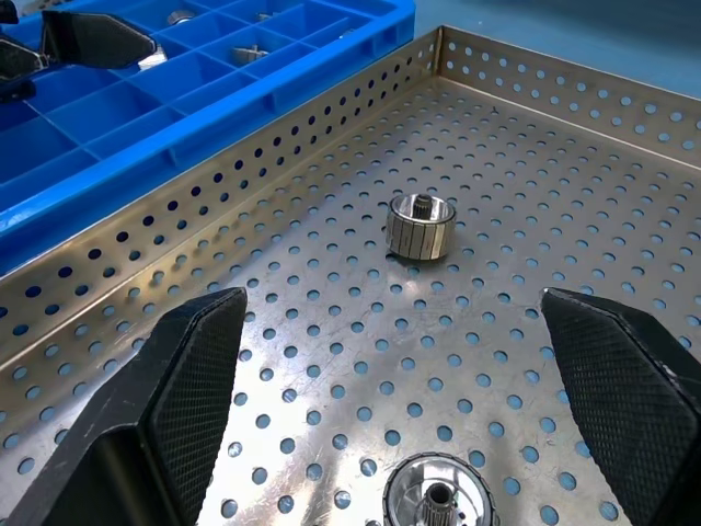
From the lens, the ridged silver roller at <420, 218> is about 22.8 cm away.
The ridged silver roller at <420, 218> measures 3.5 cm across.
